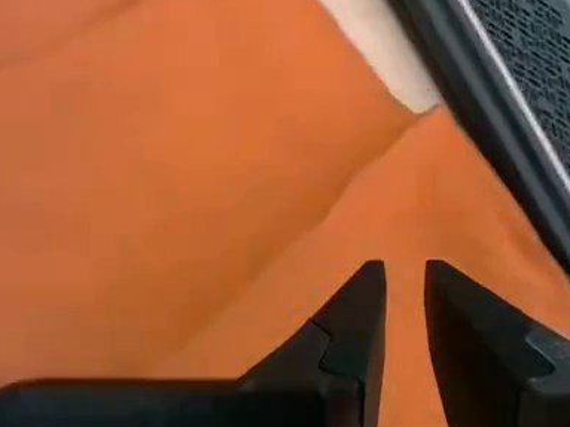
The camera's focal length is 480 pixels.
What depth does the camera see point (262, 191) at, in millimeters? about 178 millimeters
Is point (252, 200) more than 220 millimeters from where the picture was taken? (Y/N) N
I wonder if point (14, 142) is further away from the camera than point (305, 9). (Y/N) N
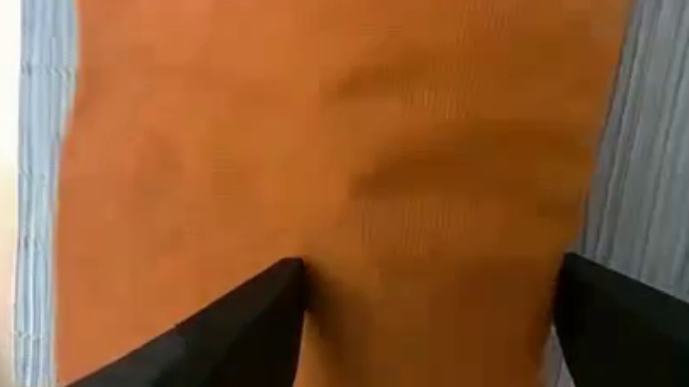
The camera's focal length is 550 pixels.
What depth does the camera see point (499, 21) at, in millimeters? about 96 millimeters
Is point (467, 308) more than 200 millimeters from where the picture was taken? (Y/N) N
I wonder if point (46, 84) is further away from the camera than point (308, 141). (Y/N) Y
